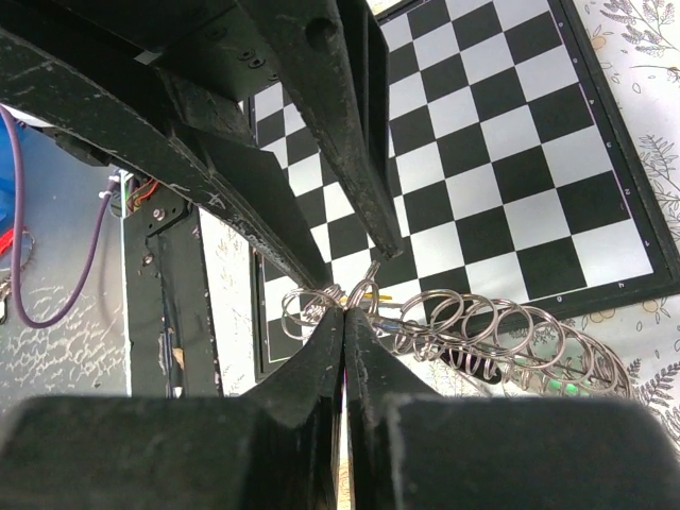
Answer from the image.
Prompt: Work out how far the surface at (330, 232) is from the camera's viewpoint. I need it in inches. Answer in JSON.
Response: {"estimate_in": 15}

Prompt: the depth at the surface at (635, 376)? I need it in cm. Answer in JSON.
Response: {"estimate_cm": 27}

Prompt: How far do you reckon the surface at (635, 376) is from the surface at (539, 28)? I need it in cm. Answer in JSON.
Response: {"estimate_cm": 26}

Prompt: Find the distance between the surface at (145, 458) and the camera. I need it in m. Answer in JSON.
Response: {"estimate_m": 0.03}

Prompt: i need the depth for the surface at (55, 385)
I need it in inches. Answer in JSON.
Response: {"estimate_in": 22}

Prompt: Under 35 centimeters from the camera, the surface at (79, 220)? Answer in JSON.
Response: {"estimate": false}

